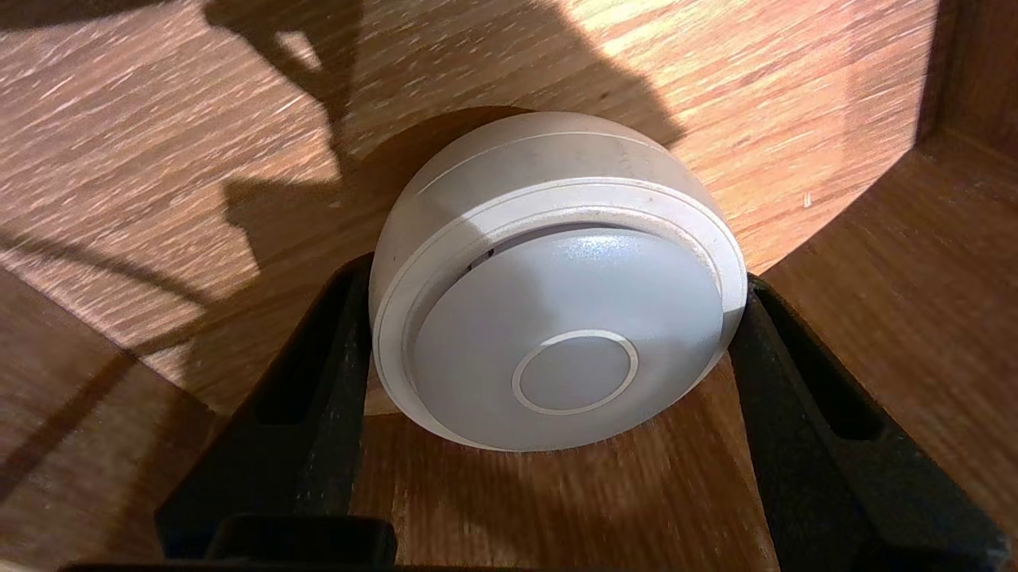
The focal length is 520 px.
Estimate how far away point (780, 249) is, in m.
0.17
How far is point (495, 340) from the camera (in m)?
0.10
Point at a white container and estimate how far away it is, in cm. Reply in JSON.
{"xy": [560, 268], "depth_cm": 8.8}
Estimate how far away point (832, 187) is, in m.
0.16
